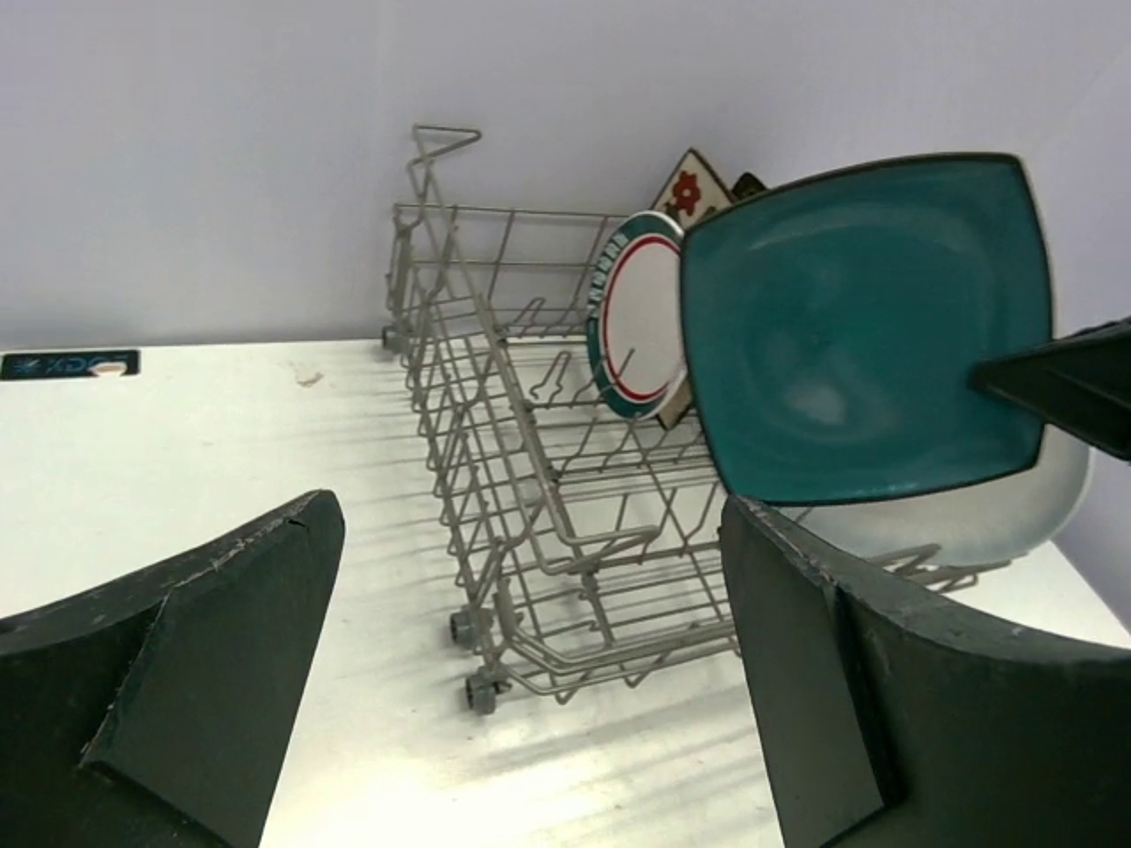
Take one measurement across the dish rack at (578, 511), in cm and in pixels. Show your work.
True size ~ 46.4 cm
Edges: (505, 207), (613, 679)
Size in the image = sqrt((613 - 505)**2 + (679 - 207)**2) = 484 px
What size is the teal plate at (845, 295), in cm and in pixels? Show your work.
True size ~ 18.3 cm
Edges: (846, 170), (893, 497)
Size in the image = sqrt((893 - 846)**2 + (497 - 170)**2) = 330 px
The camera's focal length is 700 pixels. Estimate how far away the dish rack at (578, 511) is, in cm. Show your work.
Depth = focal length * true size / size in the image = 700 * 46.4 / 484 = 67.1 cm
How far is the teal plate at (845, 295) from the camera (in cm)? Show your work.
Depth = focal length * true size / size in the image = 700 * 18.3 / 330 = 38.8 cm
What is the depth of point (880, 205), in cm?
35.9
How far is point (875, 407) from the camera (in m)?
0.39
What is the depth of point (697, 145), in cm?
71.4
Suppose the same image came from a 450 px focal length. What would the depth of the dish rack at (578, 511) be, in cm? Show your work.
Depth = focal length * true size / size in the image = 450 * 46.4 / 484 = 43.1 cm
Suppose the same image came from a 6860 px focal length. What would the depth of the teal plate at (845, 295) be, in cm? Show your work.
Depth = focal length * true size / size in the image = 6860 * 18.3 / 330 = 380.4 cm
